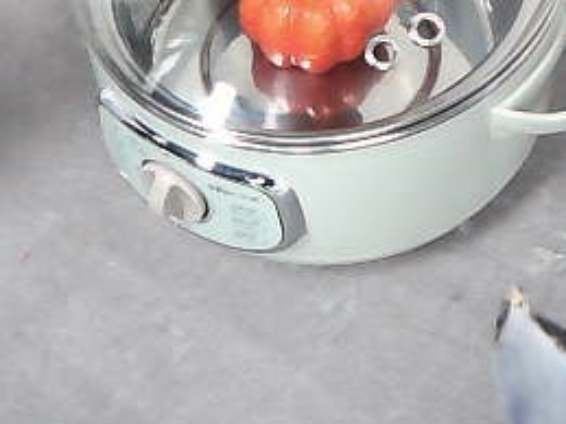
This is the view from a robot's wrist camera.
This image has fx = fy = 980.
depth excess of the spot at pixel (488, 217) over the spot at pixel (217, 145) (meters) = 0.121
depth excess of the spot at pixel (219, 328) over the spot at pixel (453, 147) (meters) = 0.084
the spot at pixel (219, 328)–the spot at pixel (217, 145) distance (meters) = 0.137
